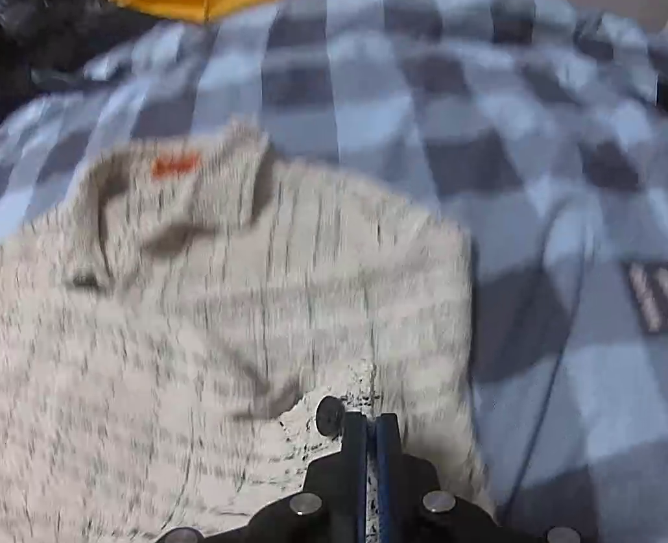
Next: point 104,56 or point 564,22, which is closer to the camera?
Answer: point 564,22
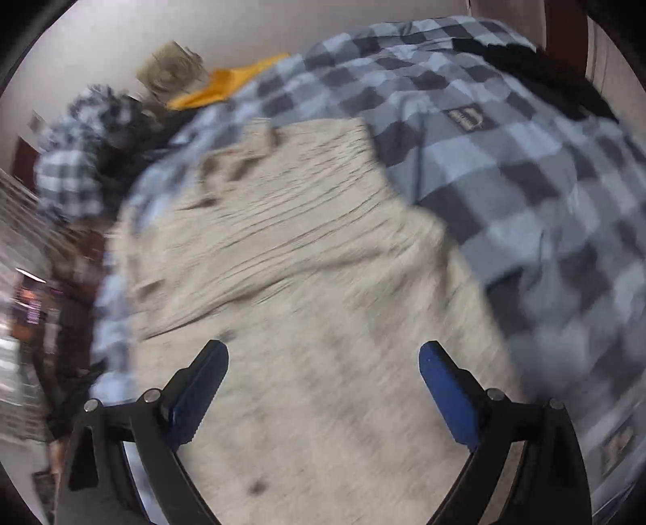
Next: point 496,270 or point 299,240, which is closer to the camera?
Answer: point 496,270
